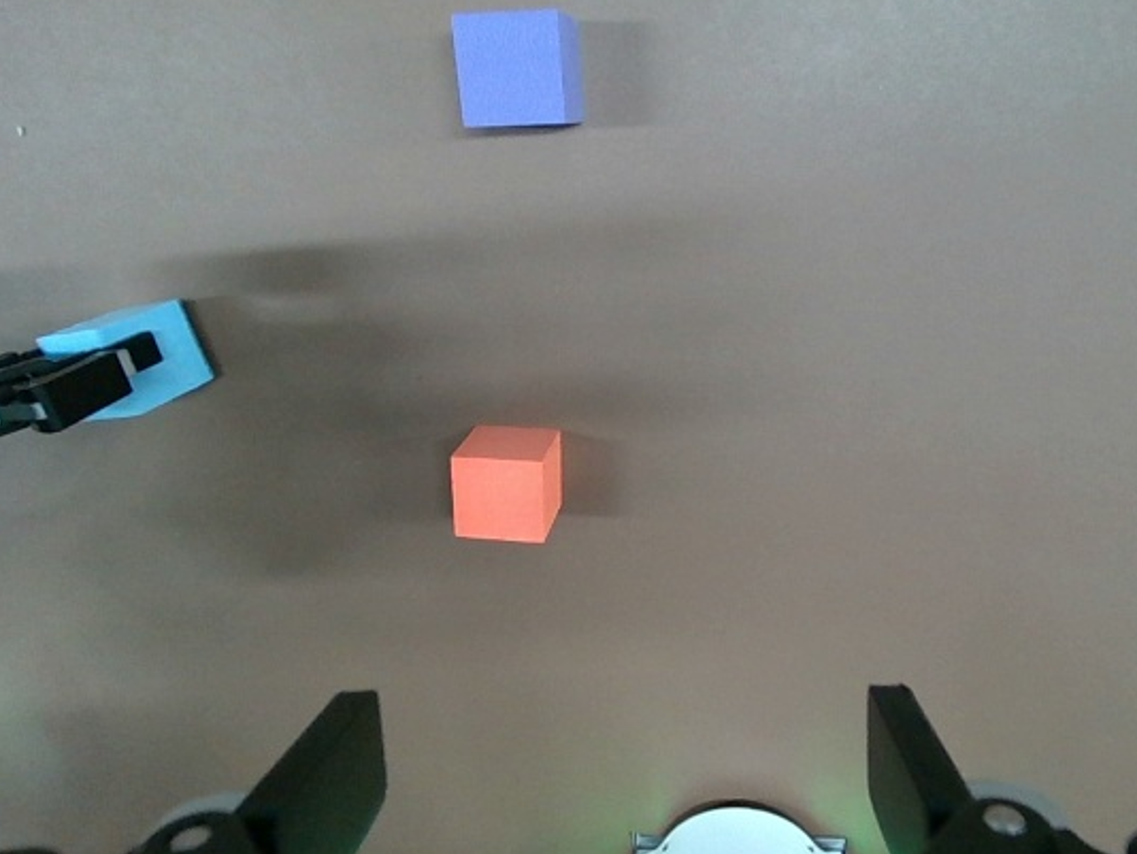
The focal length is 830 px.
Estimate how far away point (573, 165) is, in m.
0.535
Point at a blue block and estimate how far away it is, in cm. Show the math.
Location: (516, 56)
Opposite edges: (456, 72), (580, 65)
Apparent size = √((580 - 456)² + (72 - 65)²) = 124 px
True size ≈ 7.1 cm
Distance from the camera = focal length × true size / apparent size = 830 × 7.1 / 124 = 47.5 cm
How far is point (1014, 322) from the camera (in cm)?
55.1
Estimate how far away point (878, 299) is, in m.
0.551
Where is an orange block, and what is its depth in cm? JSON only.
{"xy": [507, 467], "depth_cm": 54.4}
